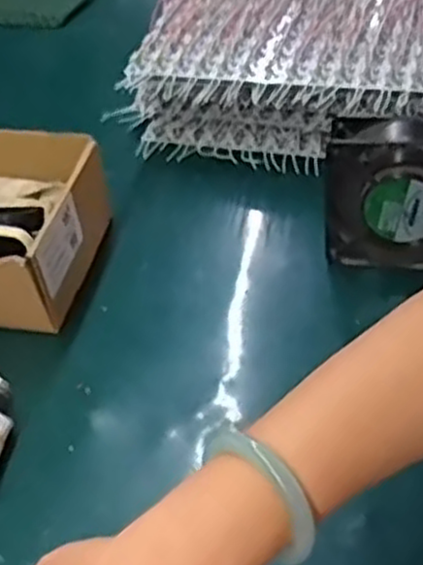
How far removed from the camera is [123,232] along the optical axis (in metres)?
0.716

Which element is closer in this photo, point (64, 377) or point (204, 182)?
point (64, 377)

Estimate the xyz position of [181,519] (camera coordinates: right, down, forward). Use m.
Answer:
(-0.013, 0.103, 0.321)

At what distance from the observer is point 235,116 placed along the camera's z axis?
81.3 cm

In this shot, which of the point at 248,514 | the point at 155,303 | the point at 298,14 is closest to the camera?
the point at 248,514

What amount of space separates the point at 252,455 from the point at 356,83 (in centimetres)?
47.4

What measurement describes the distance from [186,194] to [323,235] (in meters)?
0.166

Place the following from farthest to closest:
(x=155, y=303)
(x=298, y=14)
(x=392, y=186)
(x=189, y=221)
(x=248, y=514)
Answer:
(x=298, y=14)
(x=189, y=221)
(x=155, y=303)
(x=392, y=186)
(x=248, y=514)

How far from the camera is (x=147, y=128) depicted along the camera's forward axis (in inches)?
32.80

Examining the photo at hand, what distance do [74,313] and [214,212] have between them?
0.171 meters

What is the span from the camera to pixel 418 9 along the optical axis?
31.09 inches

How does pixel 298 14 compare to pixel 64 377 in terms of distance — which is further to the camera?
pixel 298 14

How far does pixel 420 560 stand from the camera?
435 millimetres

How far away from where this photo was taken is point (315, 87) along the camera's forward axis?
27.99 inches

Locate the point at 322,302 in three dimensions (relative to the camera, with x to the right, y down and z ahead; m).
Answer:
(0.092, 0.017, 0.621)

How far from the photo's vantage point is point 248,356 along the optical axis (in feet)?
1.860

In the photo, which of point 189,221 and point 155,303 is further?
point 189,221

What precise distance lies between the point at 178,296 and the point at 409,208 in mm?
200

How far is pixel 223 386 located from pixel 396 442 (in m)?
0.228

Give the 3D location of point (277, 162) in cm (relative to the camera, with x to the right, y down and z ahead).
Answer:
(6.8, -12.1, 77.9)

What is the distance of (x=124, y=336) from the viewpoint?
612 millimetres

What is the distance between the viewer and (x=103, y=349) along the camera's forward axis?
1.977 ft

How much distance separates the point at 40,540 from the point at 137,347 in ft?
0.569
